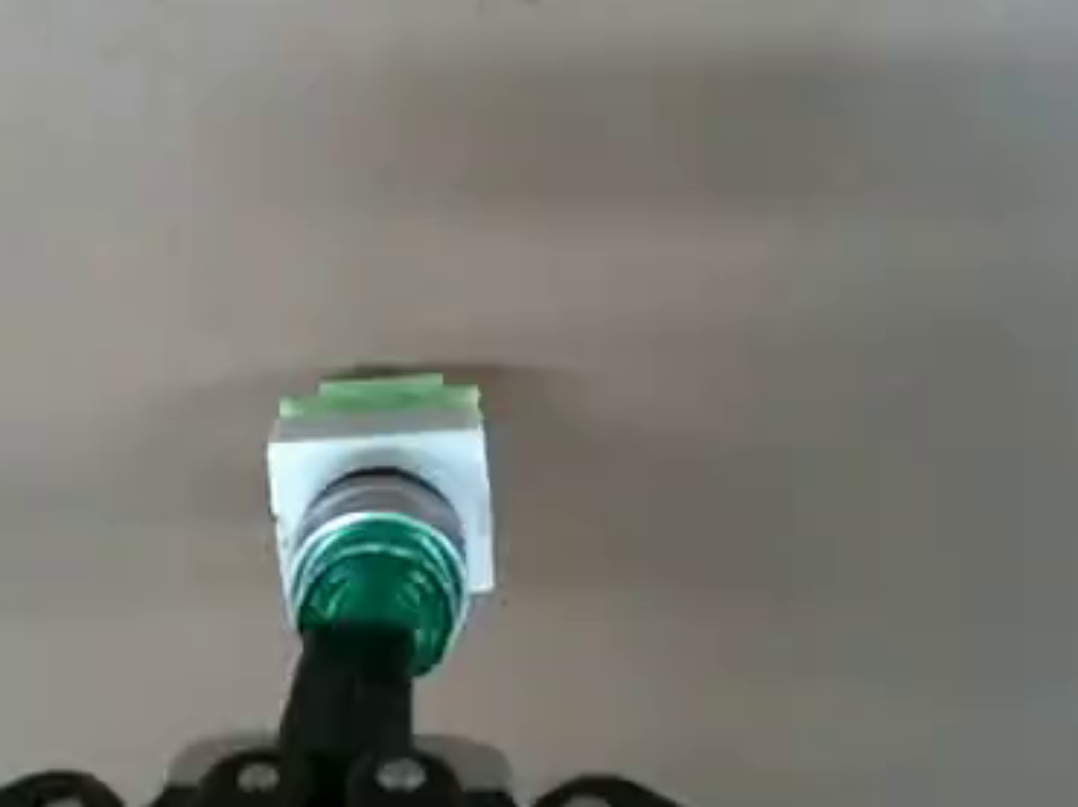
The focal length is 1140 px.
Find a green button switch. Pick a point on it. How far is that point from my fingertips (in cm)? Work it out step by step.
Where the fingertips would meet: pixel (364, 686), depth ≈ 15.6 cm
Green button switch: pixel (383, 537), depth ≈ 17.3 cm
Ahead = object depth - fingertip depth = 17.3 - 15.6 = 1.7 cm
Right of the fingertips ≈ 0.2 cm
Down from the fingertips ≈ -1.7 cm
Total distance = √(ahead² + right² + down²) = √(1.7² + 0.2² + (-1.7)²) = 2.4 cm
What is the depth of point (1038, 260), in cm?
22.6
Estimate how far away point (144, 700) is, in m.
0.247
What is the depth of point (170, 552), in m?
0.238
